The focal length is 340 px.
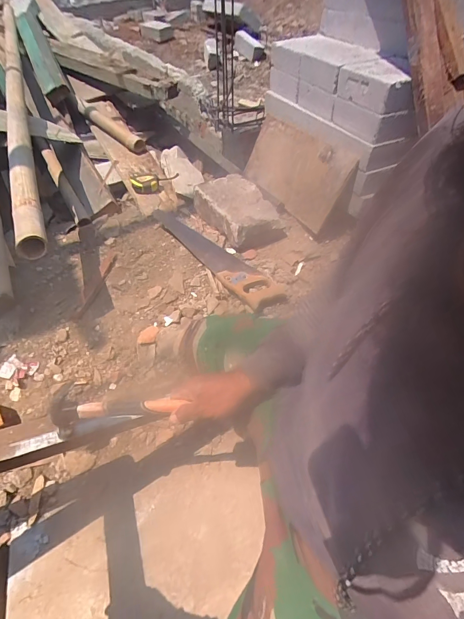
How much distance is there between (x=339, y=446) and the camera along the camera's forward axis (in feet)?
0.958

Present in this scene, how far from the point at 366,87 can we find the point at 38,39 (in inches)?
59.39

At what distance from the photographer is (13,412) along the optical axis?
1.786 ft

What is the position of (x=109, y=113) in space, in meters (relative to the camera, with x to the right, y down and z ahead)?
(-0.603, -0.964, 1.663)

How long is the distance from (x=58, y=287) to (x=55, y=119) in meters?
0.953

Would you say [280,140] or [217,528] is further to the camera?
[280,140]

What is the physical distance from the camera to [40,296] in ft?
3.313

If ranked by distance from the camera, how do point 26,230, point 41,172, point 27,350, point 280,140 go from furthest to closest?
point 41,172 → point 280,140 → point 27,350 → point 26,230

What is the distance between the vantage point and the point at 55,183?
148.0 cm

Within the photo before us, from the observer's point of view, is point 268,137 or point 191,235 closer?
point 191,235

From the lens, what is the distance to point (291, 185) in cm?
125.4

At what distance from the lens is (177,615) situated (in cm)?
64.6

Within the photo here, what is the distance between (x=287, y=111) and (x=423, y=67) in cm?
53.6

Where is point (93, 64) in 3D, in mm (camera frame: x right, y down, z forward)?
(-685, -1212, 1671)

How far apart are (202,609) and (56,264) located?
3.294 ft

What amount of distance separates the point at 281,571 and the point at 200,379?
0.823ft

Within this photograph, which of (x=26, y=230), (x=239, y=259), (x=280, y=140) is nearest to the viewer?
(x=26, y=230)

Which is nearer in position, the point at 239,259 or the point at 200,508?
the point at 200,508

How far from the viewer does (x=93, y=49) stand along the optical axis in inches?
69.25

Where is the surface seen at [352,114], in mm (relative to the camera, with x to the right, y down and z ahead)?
(363, -586, 1014)

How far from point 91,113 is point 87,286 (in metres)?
1.096

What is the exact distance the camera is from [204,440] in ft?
2.859

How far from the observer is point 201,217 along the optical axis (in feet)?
4.002
